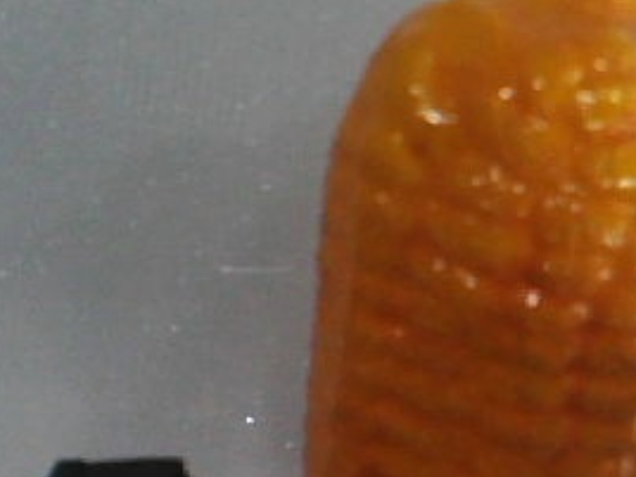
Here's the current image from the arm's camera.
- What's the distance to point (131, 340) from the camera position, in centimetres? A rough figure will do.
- 17cm
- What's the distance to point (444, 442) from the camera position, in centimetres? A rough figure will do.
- 12cm
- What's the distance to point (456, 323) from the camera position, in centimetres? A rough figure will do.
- 12cm
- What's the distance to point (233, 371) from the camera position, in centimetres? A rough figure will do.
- 17cm
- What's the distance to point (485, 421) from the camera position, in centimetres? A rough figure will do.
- 12cm
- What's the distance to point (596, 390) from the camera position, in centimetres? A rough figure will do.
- 12cm
